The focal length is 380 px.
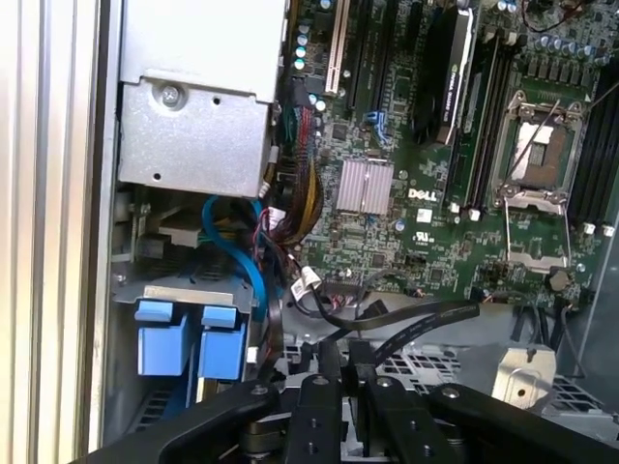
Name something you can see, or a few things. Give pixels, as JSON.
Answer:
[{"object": "flat black disk wire", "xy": [416, 324]}, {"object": "blue disk wire", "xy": [243, 262]}]

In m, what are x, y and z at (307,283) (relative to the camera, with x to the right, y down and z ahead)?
(-0.003, 0.040, 0.325)

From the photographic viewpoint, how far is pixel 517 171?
338mm

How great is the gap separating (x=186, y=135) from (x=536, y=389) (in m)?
0.302

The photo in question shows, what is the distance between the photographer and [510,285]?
361mm

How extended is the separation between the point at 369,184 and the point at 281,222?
0.090 meters

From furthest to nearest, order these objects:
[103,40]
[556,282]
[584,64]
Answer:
[556,282], [584,64], [103,40]

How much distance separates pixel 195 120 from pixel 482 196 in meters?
0.261

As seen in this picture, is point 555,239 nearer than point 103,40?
No

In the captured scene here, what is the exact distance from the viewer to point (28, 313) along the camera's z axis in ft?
0.536

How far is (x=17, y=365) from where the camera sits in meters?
0.168

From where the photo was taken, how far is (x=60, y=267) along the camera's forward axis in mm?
164

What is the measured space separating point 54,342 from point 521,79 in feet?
1.245

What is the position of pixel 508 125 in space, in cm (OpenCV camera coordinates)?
(17.2, -9.7, 33.0)

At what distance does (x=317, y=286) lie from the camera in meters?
0.335

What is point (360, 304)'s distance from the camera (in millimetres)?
343

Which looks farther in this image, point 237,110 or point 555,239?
point 555,239

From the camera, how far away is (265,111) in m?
0.170
